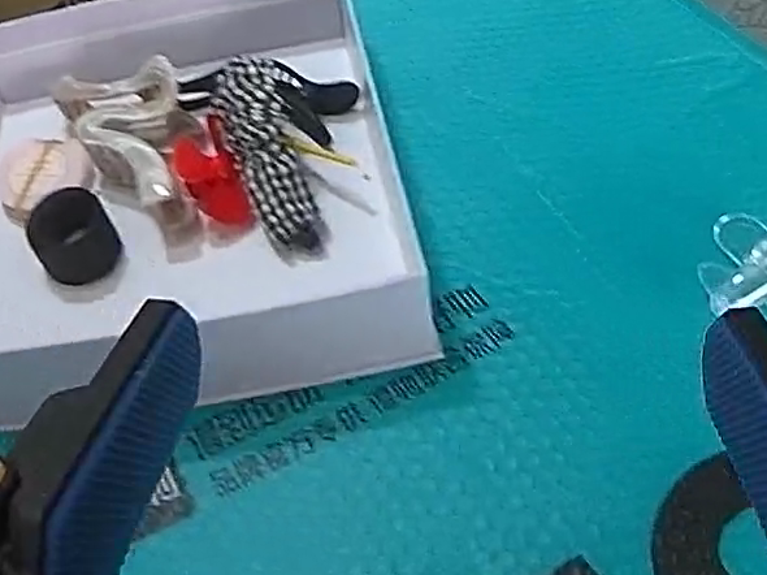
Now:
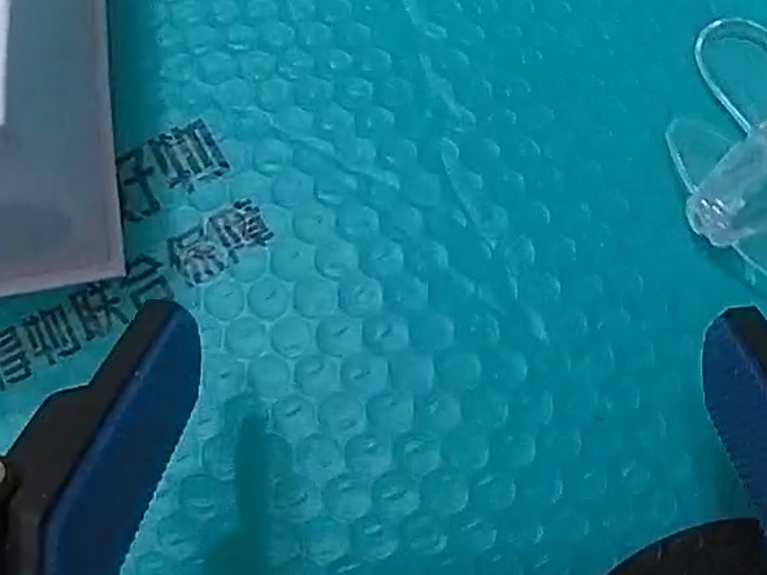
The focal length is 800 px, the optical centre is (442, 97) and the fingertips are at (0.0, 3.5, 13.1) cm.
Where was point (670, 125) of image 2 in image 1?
[699, 267]
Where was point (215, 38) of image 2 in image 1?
[469, 246]
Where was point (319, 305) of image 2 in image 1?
[541, 361]
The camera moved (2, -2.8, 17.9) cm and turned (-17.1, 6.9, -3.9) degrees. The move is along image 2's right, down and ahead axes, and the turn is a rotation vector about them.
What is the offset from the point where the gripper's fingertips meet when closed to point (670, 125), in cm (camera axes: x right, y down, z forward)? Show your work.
In image 1: (699, 267)
Lens distortion: too large to triangulate
Estimated depth ~ 17.5 cm
Right of the camera = (x - centre x) * depth / focal length = (670 - 442) * 17.5 / 800 = 5.0 cm
Down from the camera = (y - centre y) * depth / focal length = (125 - 97) * 17.5 / 800 = 0.6 cm
From the fingertips = (right, down, depth) - fingertips = (5.0, 0.6, 17.5) - (0.0, 3.5, 13.1) = (5.0, -2.9, 4.4) cm
Between the fingers? no
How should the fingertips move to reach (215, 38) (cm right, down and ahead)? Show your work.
In image 1: (469, 246)
Lens distortion: small
Corrected for the turn = (469, 246) rotated by (17.1, -6.9, 3.9) degrees = (370, 3)
Disparity in x = 370 - 215 = 155 px
Pixels from centre = 370 - 442 = -72 px
Depth = (focal length * move right - pixels from centre * move ahead) / disparity = (800 * 2 - (-72) * 17.9) / 155 = (1600 - (-1288.8)) / 155 = 2888.8 / 155 = 18.6 cm
Right of the camera ~ -5.5 cm
Down from the camera ~ -1.4 cm
From the fingertips = (right, down, depth) - fingertips = (-5.5, -1.4, 18.6) - (0.0, 3.5, 13.1) = (-5.5, -4.9, 5.5) cm
Between the fingers? no
